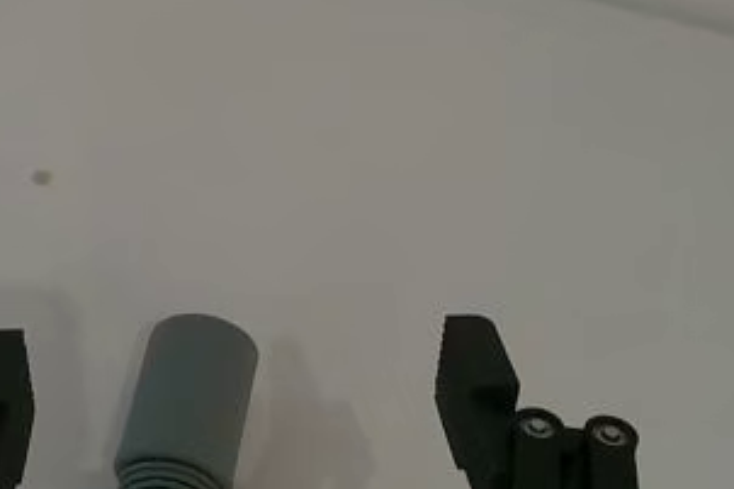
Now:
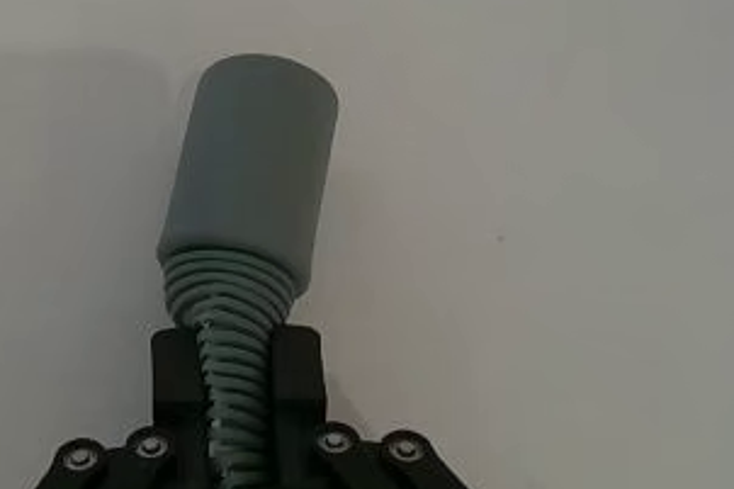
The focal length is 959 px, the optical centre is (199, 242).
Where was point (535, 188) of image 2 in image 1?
[389, 397]
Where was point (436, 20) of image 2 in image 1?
[305, 266]
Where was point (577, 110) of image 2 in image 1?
[418, 333]
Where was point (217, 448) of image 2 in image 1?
out of view
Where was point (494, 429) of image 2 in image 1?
out of view
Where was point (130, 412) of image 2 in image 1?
out of view
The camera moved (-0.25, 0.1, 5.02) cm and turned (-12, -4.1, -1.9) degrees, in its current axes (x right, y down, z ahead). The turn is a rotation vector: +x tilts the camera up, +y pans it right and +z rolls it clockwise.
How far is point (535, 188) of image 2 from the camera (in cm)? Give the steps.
Match in image 1: (389, 397)
Lens distortion: small
With the camera's turn undone = (389, 397) rotated by (12, 4.1, 1.9) degrees = (457, 203)
Parallax in x = 457 - 535 = -78 px
Pixels from centre = 457 - 199 = 258 px
Depth = (focal length * move right - pixels from centre * move ahead) / parallax = (959 * (-0.25) - 258 * 5.02) / (-78) = (-239.75 - 1295.16) / (-78) = -1534.91 / (-78) = 19.7 cm
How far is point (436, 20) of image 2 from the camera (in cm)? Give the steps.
Match in image 1: (305, 266)
Lens distortion: small
With the camera's turn undone = (305, 266) rotated by (12, 4.1, 1.9) degrees = (380, 67)
Parallax in x = 380 - 436 = -56 px
Pixels from centre = 380 - 199 = 181 px
Depth = (focal length * move right - pixels from centre * move ahead) / parallax = (959 * (-0.25) - 181 * 5.02) / (-56) = (-239.75 - 908.62) / (-56) = -1148.37 / (-56) = 20.5 cm
